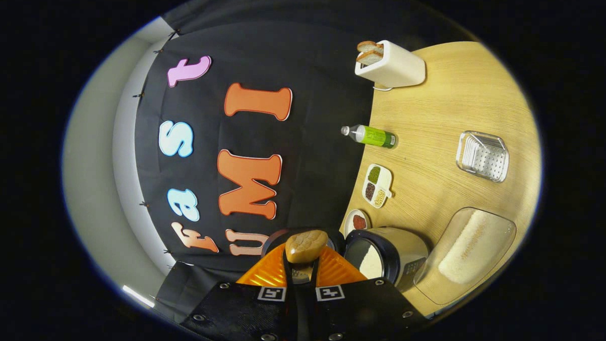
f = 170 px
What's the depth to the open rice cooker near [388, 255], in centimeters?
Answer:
Depth: 24.9 cm.
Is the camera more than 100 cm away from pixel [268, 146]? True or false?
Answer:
False.
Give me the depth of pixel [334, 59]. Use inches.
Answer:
The camera is 23.3 in from pixel [334, 59].
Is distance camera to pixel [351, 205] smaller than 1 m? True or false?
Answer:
True.
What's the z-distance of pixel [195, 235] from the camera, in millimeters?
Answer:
I'd estimate 803 mm.
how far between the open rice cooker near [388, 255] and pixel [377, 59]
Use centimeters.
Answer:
Just about 54.7 cm.
